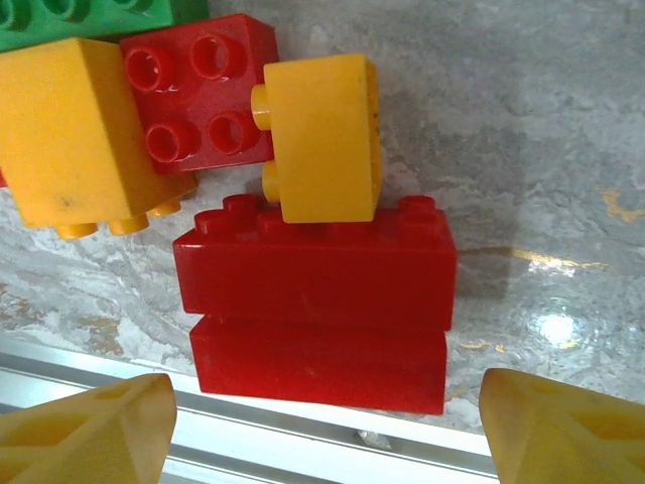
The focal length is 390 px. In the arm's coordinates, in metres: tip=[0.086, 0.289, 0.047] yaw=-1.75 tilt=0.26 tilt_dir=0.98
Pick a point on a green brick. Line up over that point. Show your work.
Green brick: at (30, 22)
Going straight down, the gripper lands at: (329, 389)
Offset right in the image ≈ -0.071 m
Offset up in the image ≈ 0.085 m
Image right, in the arm's axes = (cos(yaw), sin(yaw)) = (cos(-1.75), sin(-1.75)) = (-0.178, -0.984)
Image up, in the arm's axes = (-sin(yaw), cos(yaw)) = (0.984, -0.178)
Move = offset right * image right + offset up * image up = -0.071 * (-0.178, -0.984) + 0.085 * (0.984, -0.178) = (0.096, 0.055) m
Goal = tip + move = (0.086, 0.289) + (0.096, 0.055) = (0.182, 0.344) m
Distance to move = sqrt(0.096^2 + 0.055^2) = 0.111 m
Lined up to begin with (within 0.02 m)? 0.111 >= 0.02, so no
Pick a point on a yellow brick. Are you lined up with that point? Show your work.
Yellow brick: at (316, 105)
Going straight down, the gripper lands at: (329, 389)
Offset right in the image ≈ -0.002 m
Offset up in the image ≈ 0.065 m
Image right, in the arm's axes = (cos(yaw), sin(yaw)) = (cos(-1.75), sin(-1.75)) = (-0.178, -0.984)
Image up, in the arm's axes = (-sin(yaw), cos(yaw)) = (0.984, -0.178)
Move = offset right * image right + offset up * image up = -0.002 * (-0.178, -0.984) + 0.065 * (0.984, -0.178) = (0.064, -0.010) m
Goal = tip + move = (0.086, 0.289) + (0.064, -0.010) = (0.150, 0.279) m
Distance to move = sqrt(0.064^2 + (-0.010)^2) = 0.065 m
Lined up (within 0.02 m)? 0.065 >= 0.02, so no
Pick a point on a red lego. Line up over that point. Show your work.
Red lego: at (194, 73)
Going straight down, the gripper lands at: (329, 389)
Offset right in the image ≈ -0.031 m
Offset up in the image ≈ 0.072 m
Image right, in the arm's axes = (cos(yaw), sin(yaw)) = (cos(-1.75), sin(-1.75)) = (-0.178, -0.984)
Image up, in the arm's axes = (-sin(yaw), cos(yaw)) = (0.984, -0.178)
Move = offset right * image right + offset up * image up = -0.031 * (-0.178, -0.984) + 0.072 * (0.984, -0.178) = (0.076, 0.018) m
Goal = tip + move = (0.086, 0.289) + (0.076, 0.018) = (0.162, 0.307) m
Distance to move = sqrt(0.076^2 + 0.018^2) = 0.078 m
Lined up to begin with (within 0.02 m)? 0.078 >= 0.02, so no
